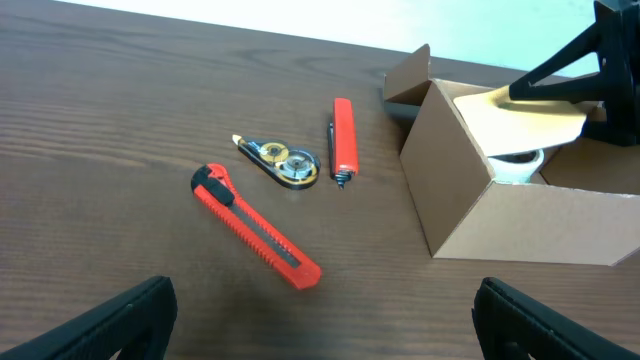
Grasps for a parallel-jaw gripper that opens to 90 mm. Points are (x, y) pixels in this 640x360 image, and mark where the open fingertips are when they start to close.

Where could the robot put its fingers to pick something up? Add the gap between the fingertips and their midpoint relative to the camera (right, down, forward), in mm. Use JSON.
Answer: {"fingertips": [[257, 184], [301, 145]], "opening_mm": 77, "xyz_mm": [-43, -18, 329]}

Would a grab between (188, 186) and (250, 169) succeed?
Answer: No

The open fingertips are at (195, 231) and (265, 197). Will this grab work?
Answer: Yes

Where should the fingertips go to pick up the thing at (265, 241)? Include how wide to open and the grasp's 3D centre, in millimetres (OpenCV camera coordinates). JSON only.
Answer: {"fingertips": [[220, 241], [270, 212]], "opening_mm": 49, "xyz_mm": [-63, 38, 268]}

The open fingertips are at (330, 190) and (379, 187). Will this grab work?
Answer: No

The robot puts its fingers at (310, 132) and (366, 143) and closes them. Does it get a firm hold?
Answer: Yes

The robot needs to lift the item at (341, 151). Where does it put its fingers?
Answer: [[319, 146], [359, 151]]

